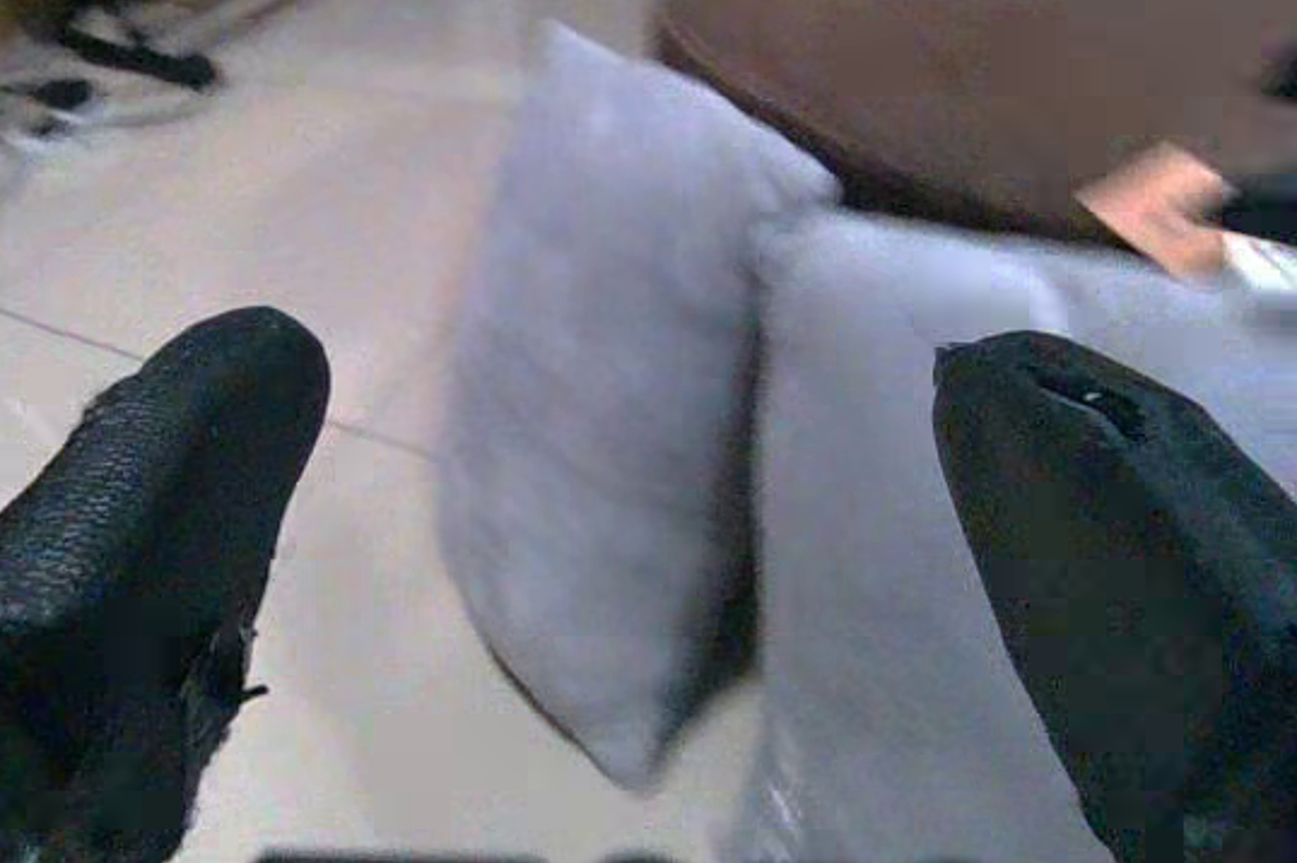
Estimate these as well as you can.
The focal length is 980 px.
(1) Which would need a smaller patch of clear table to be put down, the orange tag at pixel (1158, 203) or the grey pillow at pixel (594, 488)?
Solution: The orange tag
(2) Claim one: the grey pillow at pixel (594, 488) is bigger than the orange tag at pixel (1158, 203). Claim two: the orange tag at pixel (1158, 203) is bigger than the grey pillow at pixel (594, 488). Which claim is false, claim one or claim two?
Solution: Claim two
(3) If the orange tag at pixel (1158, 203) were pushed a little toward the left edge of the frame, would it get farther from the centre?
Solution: No
